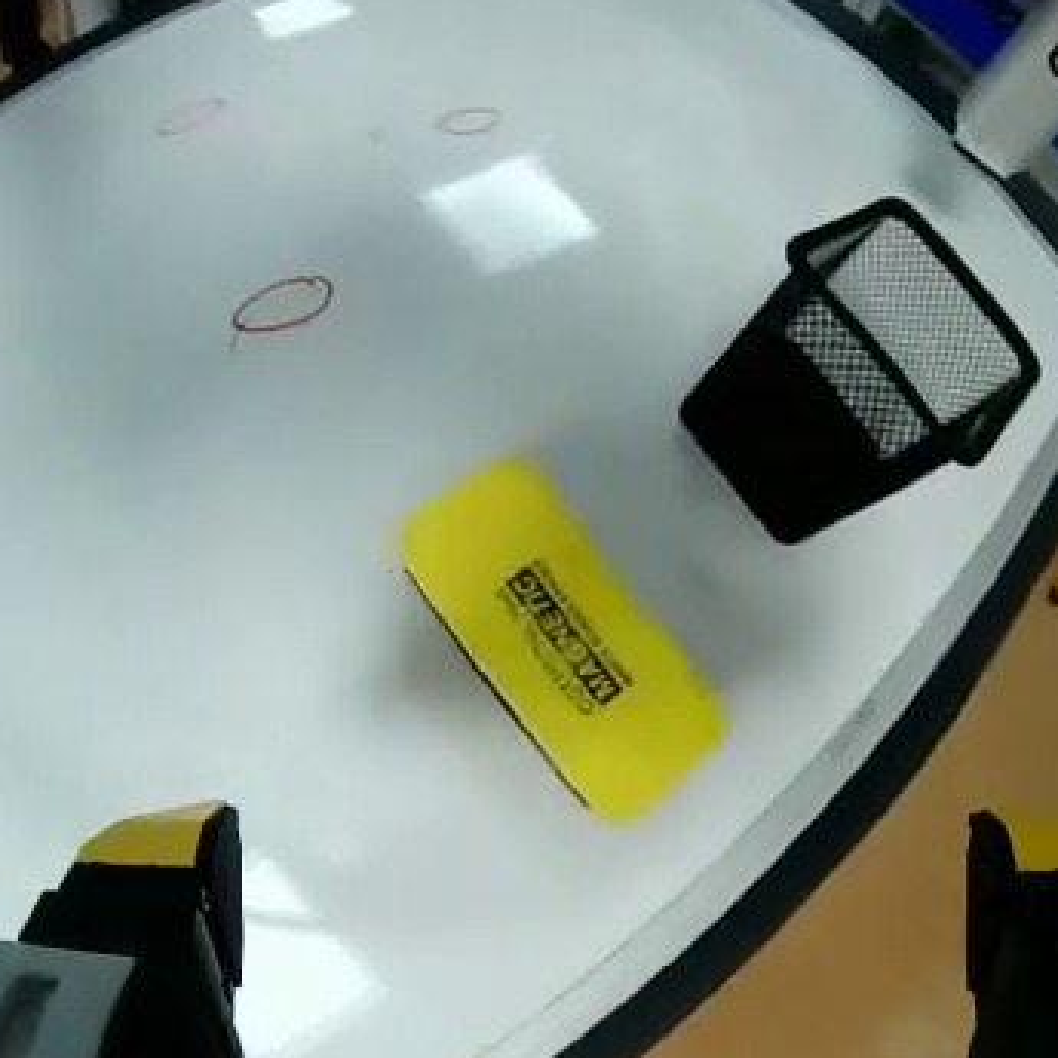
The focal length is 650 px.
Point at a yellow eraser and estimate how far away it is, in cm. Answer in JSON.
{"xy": [599, 685], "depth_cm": 18.4}
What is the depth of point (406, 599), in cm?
20.2
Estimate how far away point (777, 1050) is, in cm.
88.7
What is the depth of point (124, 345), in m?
0.195
